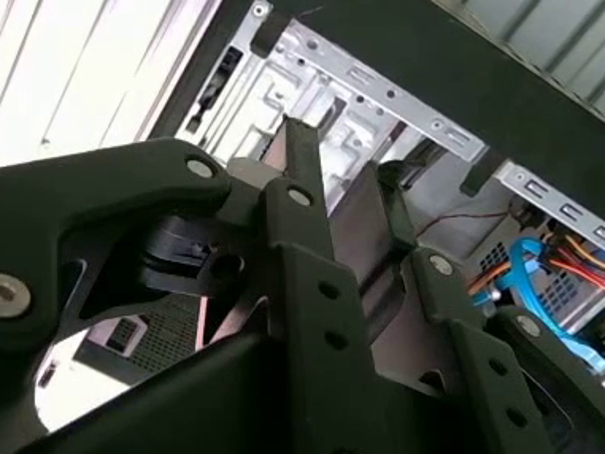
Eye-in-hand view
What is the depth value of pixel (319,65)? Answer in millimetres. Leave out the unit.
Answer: 268
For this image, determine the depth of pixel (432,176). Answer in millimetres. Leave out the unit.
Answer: 478
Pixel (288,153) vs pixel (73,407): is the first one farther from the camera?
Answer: No
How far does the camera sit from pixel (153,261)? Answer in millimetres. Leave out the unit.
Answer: 106
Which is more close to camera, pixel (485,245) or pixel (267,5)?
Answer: pixel (267,5)
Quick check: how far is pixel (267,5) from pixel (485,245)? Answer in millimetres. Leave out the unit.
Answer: 301
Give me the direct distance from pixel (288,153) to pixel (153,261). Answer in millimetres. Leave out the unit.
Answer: 43
